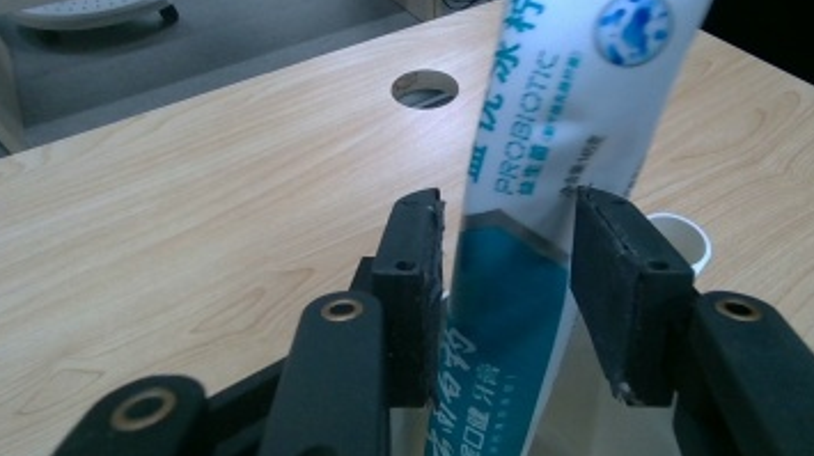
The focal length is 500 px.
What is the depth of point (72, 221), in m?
0.28
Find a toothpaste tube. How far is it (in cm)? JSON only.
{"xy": [576, 115], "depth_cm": 9.1}
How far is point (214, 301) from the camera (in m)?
0.24
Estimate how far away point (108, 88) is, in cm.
141.8
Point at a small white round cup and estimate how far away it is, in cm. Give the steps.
Location: (684, 232)
Opposite edges: (667, 214), (707, 261)
Apparent size = √((707 - 667)² + (261 - 214)²) = 62 px
True size ≈ 1.9 cm
Depth = focal length × true size / apparent size = 500 × 1.9 / 62 = 15.3 cm
